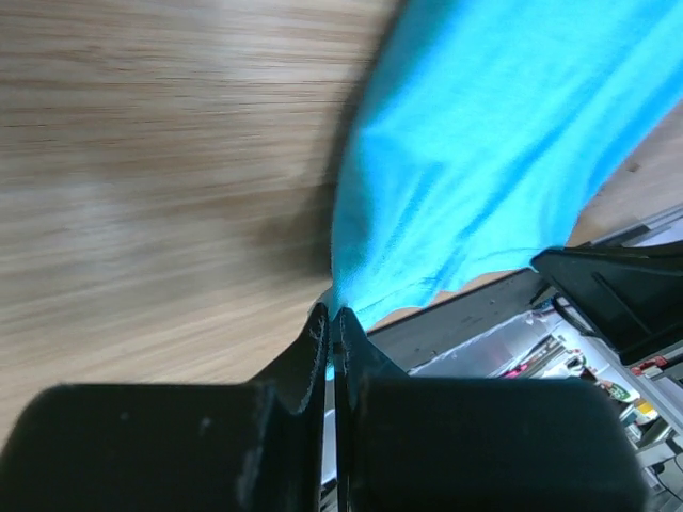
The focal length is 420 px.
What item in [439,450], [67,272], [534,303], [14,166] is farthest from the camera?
[534,303]

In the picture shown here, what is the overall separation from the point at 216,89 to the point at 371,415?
0.08 m

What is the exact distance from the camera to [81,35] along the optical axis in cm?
6.7

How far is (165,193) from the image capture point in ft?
0.33

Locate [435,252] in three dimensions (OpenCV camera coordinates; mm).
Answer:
(44, -3, 199)

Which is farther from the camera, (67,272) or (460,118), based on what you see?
(460,118)

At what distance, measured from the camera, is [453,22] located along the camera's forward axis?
0.10 metres

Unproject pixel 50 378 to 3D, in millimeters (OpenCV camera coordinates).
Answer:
(-90, 37, 128)

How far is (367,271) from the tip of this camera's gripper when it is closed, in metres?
0.02

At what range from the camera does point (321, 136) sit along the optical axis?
113 millimetres

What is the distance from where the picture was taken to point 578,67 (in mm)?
149

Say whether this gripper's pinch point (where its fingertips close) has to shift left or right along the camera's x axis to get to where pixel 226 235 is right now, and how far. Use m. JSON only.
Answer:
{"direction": "left", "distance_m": 0.030}

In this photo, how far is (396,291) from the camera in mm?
203

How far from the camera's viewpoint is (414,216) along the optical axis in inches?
6.36

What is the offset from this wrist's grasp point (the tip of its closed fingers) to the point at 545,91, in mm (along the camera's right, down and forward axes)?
(77, -79, 1)

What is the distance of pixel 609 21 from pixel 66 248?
0.18 metres

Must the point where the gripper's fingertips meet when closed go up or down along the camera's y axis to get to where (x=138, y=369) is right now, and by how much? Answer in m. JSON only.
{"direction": "down", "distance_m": 0.022}

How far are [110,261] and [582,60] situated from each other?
16.6cm

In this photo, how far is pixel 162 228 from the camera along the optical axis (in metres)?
0.11

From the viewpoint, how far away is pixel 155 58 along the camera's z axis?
0.247 feet

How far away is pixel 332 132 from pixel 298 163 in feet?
0.04

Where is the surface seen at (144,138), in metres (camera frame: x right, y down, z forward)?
(-0.041, -0.025, 0.086)

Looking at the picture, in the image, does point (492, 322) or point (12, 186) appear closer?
point (12, 186)

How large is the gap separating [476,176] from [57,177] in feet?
0.47

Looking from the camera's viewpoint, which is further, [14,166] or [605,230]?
[605,230]

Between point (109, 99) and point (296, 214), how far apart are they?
65 millimetres

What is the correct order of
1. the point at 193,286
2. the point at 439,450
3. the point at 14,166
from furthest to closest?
1. the point at 193,286
2. the point at 14,166
3. the point at 439,450
